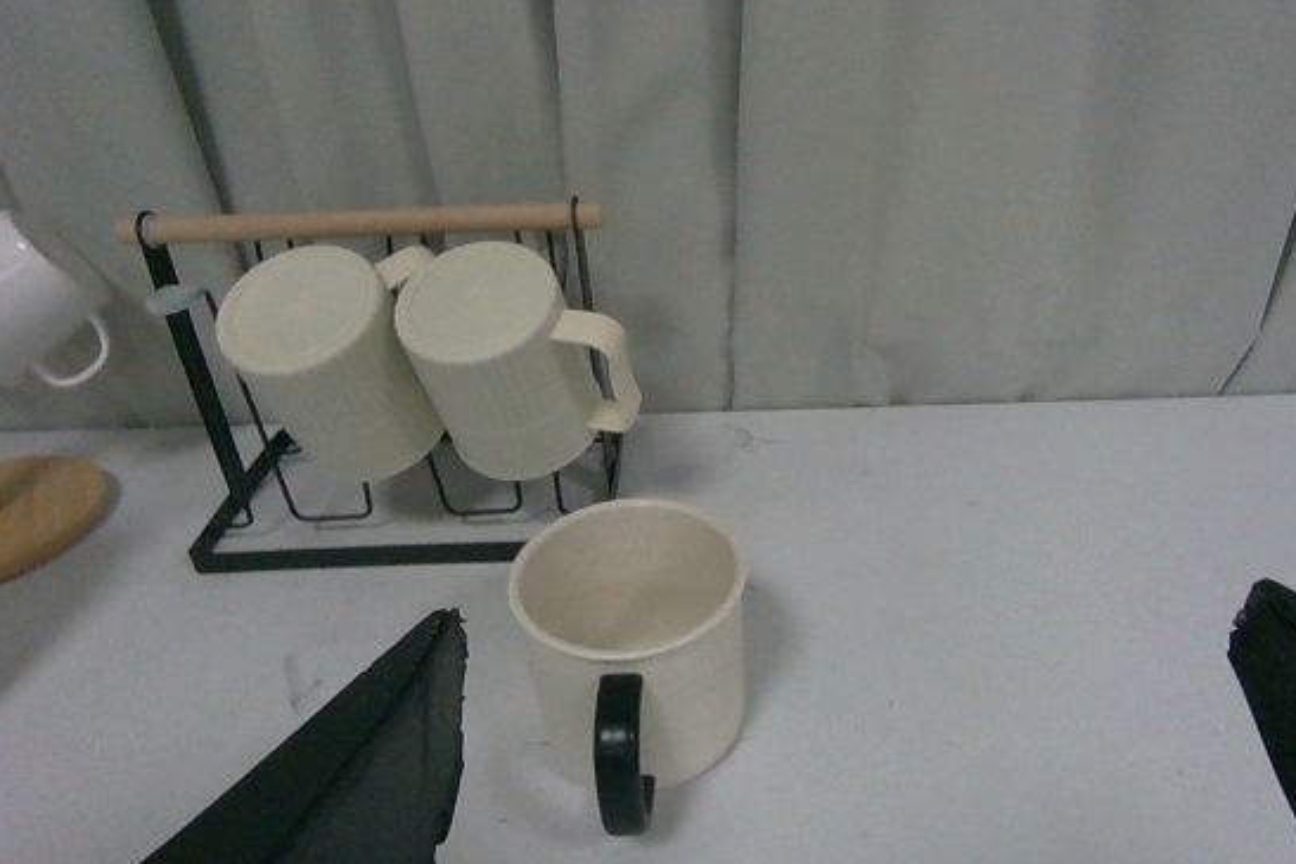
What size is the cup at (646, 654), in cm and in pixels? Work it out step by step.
Real span: about 11.9 cm
Edges: (605, 502), (681, 780)
Apparent span = sqrt((681 - 605)^2 + (780 - 502)^2) = 288 px
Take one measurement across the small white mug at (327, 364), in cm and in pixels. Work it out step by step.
Real span: about 11.4 cm
Edges: (321, 244), (334, 473)
Apparent span = sqrt((334 - 321)^2 + (473 - 244)^2) = 229 px
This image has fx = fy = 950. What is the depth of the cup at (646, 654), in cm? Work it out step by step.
Distance from the camera = focal length * real span / apparent span = 950 * 11.9 / 288 = 39.3 cm
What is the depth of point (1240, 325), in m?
0.590
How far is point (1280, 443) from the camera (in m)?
0.595
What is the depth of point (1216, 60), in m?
0.488
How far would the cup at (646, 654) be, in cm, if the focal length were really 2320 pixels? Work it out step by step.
Distance from the camera = focal length * real span / apparent span = 2320 * 11.9 / 288 = 95.9 cm
